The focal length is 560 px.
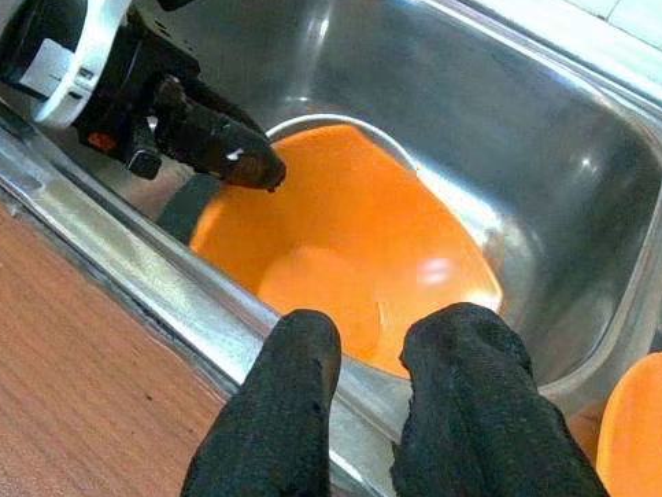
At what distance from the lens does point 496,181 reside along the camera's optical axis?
1.598ft

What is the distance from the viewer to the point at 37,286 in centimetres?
17.5

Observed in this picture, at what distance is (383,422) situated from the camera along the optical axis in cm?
16.4

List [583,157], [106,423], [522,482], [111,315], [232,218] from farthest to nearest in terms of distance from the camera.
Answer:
1. [583,157]
2. [232,218]
3. [111,315]
4. [106,423]
5. [522,482]

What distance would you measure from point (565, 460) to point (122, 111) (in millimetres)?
228

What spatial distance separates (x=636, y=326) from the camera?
234mm

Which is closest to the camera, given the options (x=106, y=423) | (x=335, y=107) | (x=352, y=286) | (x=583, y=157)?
(x=106, y=423)

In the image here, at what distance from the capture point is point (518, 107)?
0.461 m

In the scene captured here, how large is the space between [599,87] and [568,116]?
30mm

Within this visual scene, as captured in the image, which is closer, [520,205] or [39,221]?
[39,221]

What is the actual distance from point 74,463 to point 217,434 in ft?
0.302

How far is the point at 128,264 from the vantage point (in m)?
0.184

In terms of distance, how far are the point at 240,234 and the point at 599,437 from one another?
0.212 m

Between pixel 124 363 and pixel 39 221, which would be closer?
pixel 124 363

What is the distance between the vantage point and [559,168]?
445 millimetres

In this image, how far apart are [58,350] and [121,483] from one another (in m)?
0.046

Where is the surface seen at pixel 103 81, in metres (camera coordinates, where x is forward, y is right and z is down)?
(0.228, -0.094, -0.068)

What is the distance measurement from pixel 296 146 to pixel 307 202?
0.132 ft

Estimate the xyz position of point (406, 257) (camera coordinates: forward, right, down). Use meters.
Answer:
(0.373, 0.050, 0.006)

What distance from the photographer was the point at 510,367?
3.04 inches

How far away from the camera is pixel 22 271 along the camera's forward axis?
0.178 meters

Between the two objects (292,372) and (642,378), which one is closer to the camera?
(292,372)

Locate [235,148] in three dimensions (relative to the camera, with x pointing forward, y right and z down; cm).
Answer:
(27.1, -4.7, -4.8)
